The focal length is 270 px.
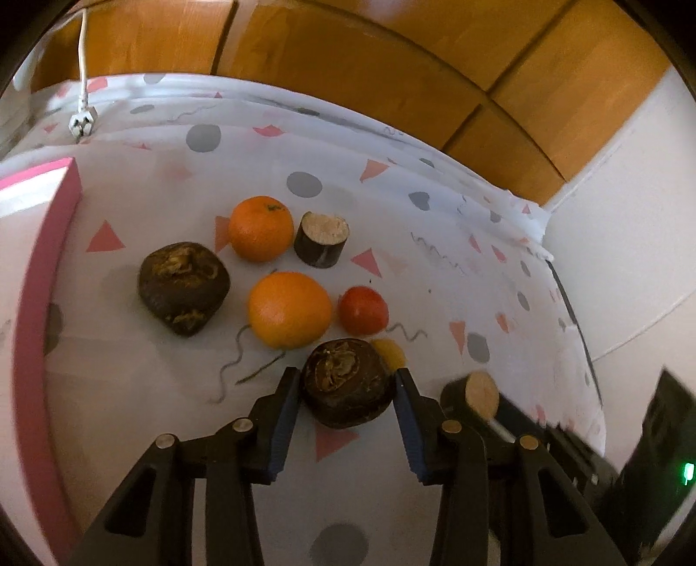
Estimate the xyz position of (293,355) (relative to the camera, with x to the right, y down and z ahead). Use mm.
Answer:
(-27, 27, 135)

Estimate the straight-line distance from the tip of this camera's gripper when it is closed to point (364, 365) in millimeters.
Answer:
23

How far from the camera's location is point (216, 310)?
119 mm

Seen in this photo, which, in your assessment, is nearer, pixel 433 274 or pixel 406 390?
pixel 406 390

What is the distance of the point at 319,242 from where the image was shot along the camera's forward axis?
15.7 centimetres

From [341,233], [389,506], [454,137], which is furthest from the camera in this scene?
[454,137]

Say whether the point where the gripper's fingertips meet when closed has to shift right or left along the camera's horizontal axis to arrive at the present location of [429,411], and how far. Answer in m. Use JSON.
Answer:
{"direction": "right", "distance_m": 0.030}

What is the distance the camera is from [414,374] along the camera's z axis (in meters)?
0.164

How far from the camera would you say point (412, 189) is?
26.5 cm

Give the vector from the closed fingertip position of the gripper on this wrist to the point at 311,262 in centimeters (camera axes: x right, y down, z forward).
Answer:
(-2.2, -6.1, 4.0)

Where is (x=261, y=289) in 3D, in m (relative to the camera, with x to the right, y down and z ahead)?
(-0.037, -0.006, 0.113)

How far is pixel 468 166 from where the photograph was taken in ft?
1.387

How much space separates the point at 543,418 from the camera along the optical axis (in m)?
0.205

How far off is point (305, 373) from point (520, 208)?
1.810 feet

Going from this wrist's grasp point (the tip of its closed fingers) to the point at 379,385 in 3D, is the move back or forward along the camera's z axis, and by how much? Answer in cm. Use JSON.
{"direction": "back", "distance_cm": 2.2}

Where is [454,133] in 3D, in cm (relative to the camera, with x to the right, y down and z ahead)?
(18.5, -28.9, 36.0)

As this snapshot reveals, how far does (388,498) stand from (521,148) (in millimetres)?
592

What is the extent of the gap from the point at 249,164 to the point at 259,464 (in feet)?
0.692

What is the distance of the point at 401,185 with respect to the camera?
258mm

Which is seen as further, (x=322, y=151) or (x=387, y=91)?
(x=387, y=91)

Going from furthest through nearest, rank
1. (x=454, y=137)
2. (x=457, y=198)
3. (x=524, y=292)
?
1. (x=454, y=137)
2. (x=524, y=292)
3. (x=457, y=198)

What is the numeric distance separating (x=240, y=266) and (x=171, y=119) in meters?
0.202

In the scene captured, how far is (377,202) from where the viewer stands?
242 millimetres

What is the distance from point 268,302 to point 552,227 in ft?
2.420

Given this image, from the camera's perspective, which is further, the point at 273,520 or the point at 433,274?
the point at 433,274

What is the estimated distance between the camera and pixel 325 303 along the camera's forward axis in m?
0.124

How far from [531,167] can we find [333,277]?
55.5cm
